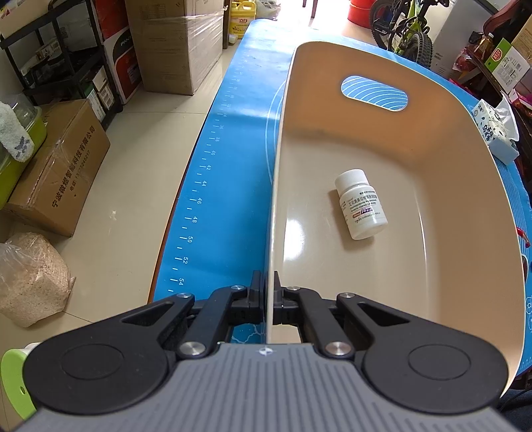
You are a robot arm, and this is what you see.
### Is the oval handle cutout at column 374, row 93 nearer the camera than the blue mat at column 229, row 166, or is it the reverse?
blue mat

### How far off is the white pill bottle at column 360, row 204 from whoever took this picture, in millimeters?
215

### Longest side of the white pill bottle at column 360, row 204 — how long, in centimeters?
6.7

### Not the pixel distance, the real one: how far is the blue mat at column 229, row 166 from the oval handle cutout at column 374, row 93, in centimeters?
27.9

